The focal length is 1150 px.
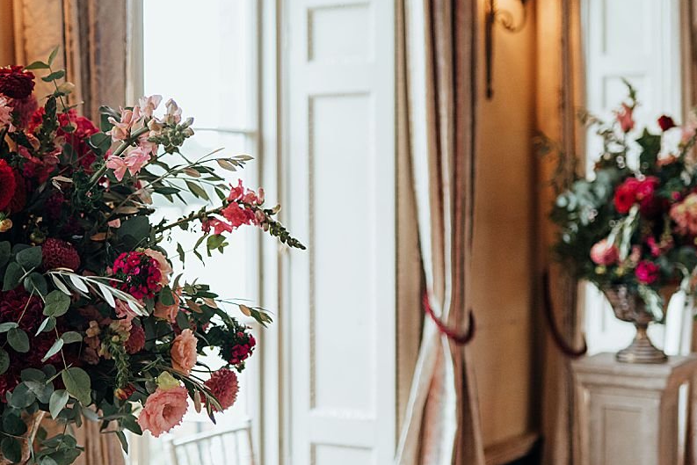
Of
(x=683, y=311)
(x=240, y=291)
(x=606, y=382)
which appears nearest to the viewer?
(x=240, y=291)

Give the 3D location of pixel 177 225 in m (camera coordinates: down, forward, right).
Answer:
(-0.01, 1.90, -0.28)

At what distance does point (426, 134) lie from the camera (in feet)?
13.2

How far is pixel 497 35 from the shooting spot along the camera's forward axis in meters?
4.81

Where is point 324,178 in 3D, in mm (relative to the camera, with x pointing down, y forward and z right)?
(-195, 4109, -86)

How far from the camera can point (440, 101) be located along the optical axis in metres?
4.06

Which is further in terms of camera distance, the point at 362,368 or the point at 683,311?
the point at 683,311

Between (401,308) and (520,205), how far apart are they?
123 cm

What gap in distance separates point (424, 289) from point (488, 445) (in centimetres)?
97

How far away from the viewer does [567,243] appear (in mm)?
4829

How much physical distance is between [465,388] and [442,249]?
50 cm

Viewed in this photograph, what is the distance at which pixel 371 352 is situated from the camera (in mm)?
4057

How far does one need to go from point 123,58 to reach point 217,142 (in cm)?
127

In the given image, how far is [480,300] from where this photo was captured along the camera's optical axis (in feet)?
15.4

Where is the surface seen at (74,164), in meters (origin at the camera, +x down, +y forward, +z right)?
(-0.11, 1.78, -0.43)

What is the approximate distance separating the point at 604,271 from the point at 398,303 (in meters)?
1.05

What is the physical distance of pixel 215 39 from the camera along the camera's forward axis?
156 inches

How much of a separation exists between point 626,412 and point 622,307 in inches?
16.7

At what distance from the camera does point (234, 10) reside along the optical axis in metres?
4.04

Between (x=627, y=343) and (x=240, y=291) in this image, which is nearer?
(x=240, y=291)

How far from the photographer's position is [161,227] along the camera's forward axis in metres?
1.84

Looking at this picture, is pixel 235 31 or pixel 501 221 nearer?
pixel 235 31

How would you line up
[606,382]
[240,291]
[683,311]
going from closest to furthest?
[240,291] → [606,382] → [683,311]
